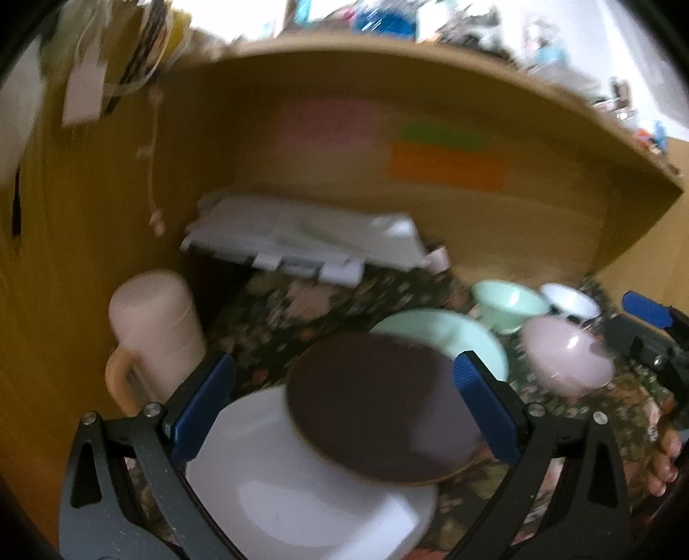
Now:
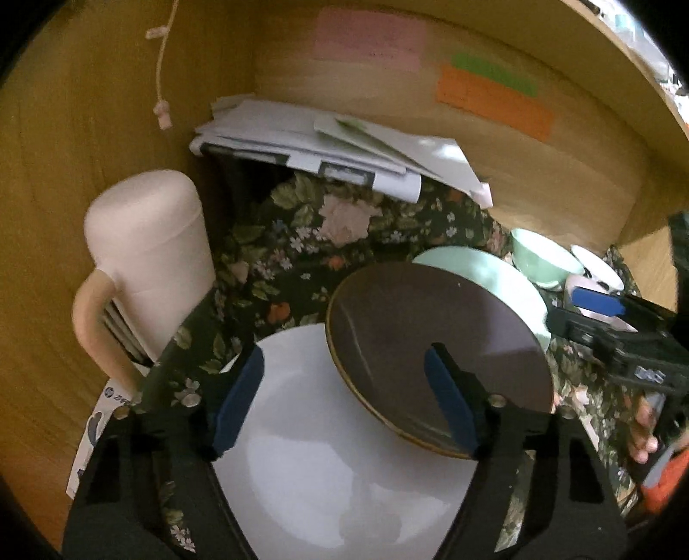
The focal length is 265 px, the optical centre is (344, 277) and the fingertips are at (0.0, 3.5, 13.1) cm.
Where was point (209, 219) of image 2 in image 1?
[202, 301]
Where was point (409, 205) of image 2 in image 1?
[355, 287]
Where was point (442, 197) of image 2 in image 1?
[392, 272]
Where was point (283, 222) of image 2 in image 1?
[259, 305]
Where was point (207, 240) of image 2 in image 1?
[198, 325]
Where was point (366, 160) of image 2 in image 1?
[317, 252]
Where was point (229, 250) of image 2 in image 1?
[219, 327]
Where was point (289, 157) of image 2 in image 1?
[256, 254]
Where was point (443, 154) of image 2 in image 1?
[392, 231]
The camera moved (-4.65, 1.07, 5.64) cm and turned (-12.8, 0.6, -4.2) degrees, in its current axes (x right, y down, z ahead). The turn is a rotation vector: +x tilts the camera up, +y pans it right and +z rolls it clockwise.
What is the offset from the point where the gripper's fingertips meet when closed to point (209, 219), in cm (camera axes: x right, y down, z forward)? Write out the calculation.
Match in image 1: (202, 301)
Lens distortion: too large to triangulate
Estimated depth ≈ 24.4 cm
Right of the camera ≈ -13.9 cm
Down from the camera ≈ -6.0 cm
Offset = (right, down, depth) - fingertips = (-13.9, -6.0, 24.4) - (0.0, 3.5, 13.1) = (-13.9, -9.5, 11.3) cm
Is that point where the fingertips would close? no
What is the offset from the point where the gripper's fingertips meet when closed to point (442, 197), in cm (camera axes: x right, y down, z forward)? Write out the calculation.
Match in image 1: (392, 272)
Lens distortion: too large to triangulate
Estimated depth ≈ 26.7 cm
Right of the camera ≈ 10.8 cm
Down from the camera ≈ -8.7 cm
Offset = (right, down, depth) - fingertips = (10.8, -8.7, 26.7) - (0.0, 3.5, 13.1) = (10.8, -12.2, 13.6) cm
Is that point where the fingertips would close? no
